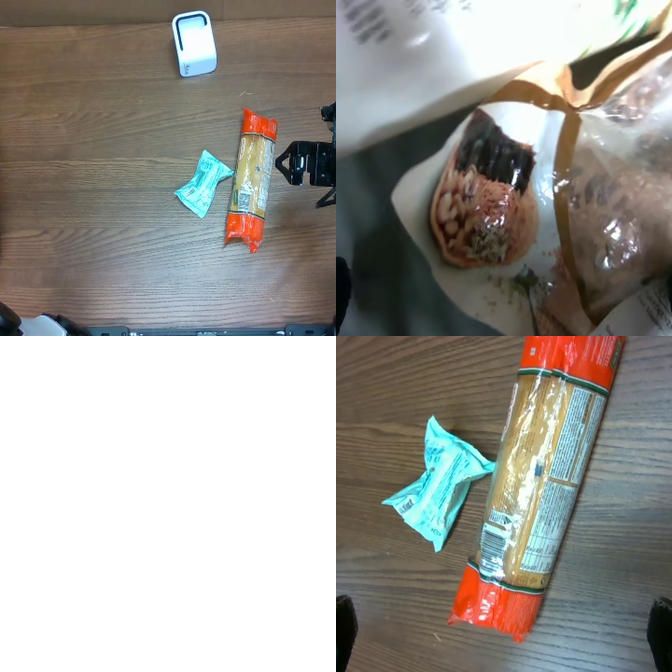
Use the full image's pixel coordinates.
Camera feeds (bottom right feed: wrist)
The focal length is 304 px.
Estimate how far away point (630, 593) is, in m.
0.27
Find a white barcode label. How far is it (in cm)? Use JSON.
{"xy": [496, 538], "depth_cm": 26.4}
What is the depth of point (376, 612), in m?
0.39
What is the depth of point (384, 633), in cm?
38.9
